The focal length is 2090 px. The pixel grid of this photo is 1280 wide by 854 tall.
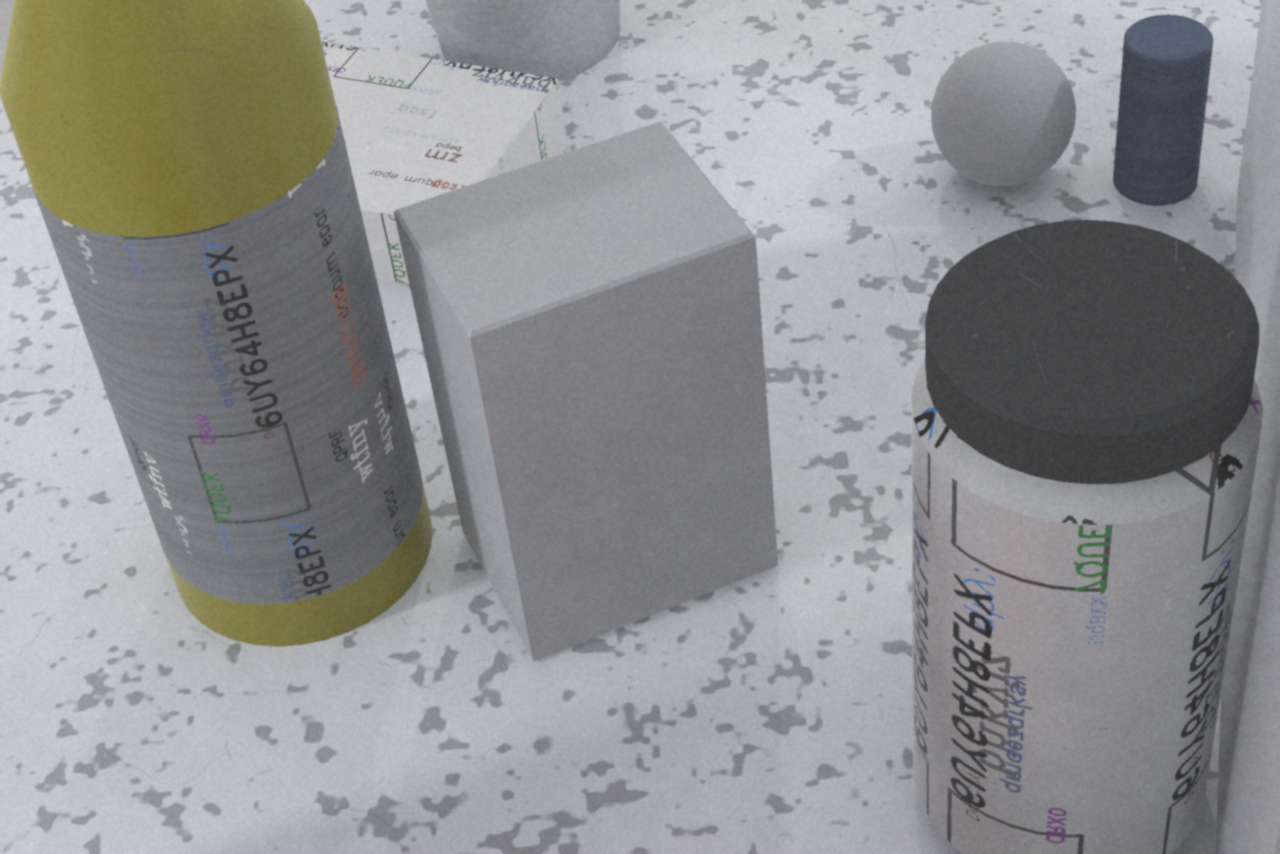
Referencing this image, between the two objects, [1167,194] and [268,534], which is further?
[1167,194]

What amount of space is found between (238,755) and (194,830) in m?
0.02

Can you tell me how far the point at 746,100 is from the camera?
2.075 ft

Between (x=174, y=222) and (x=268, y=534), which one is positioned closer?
(x=174, y=222)

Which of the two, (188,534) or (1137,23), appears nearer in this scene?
(188,534)

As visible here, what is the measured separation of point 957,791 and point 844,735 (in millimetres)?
48

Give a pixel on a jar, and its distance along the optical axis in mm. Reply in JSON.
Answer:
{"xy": [1077, 536], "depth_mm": 346}

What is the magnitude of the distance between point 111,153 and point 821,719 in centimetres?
19.2

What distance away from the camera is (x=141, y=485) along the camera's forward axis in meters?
0.47

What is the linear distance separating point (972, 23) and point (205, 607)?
12.25 inches

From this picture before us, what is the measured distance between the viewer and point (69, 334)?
580mm

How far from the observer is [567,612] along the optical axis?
47.2cm

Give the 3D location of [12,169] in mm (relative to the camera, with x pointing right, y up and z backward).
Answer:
(-192, 79, -642)

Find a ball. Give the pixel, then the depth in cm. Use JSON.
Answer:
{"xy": [1003, 113], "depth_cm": 56.2}

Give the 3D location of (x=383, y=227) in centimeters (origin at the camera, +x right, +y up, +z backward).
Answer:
(-7.0, 5.4, -57.0)

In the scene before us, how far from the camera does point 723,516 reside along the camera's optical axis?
1.553ft

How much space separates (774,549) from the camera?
48.8cm

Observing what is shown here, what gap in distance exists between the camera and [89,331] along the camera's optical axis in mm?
438

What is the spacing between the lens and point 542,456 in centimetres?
43.8
